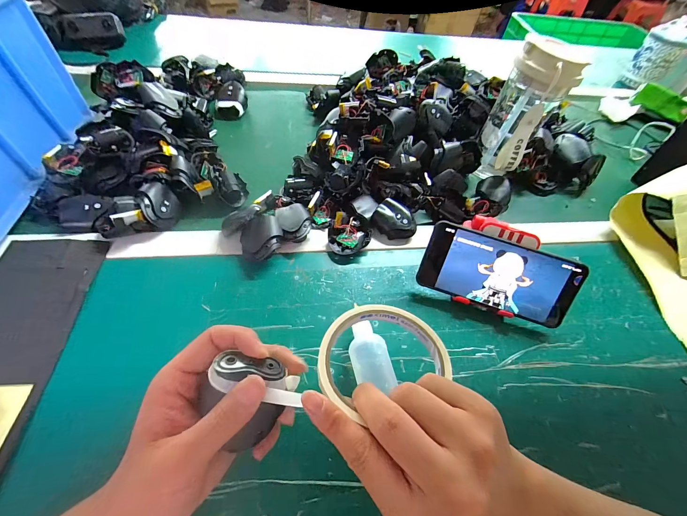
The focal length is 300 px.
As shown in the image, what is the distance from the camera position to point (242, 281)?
0.34m

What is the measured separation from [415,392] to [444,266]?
0.19m

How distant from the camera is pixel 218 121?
1.756 feet

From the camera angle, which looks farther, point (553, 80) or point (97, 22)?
point (97, 22)

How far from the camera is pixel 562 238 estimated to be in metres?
0.46

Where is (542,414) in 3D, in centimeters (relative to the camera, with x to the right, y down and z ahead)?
(19.9, 15.7, 29.6)

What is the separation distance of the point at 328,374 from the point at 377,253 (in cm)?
21.6

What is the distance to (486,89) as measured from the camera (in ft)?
1.79

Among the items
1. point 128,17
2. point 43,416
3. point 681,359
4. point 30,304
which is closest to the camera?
point 43,416

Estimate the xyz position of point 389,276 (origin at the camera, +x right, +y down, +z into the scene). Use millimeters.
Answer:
(56, 23, 363)

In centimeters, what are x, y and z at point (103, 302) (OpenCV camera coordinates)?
(-25.6, 4.8, 31.4)

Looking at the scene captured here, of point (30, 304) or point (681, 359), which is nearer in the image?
point (30, 304)

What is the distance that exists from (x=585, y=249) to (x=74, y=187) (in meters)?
0.71

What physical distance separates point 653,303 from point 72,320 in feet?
2.19

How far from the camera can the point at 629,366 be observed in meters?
0.33

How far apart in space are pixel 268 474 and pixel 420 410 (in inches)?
6.41

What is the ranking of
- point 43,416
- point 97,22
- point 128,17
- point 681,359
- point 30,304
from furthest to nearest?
point 128,17
point 97,22
point 681,359
point 30,304
point 43,416

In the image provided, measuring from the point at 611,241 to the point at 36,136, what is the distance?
0.81 metres

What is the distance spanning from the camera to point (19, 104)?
378 mm

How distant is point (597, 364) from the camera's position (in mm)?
323

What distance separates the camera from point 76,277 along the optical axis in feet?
1.05

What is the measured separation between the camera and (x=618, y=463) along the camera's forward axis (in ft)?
0.92

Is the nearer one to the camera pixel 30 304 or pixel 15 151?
pixel 30 304
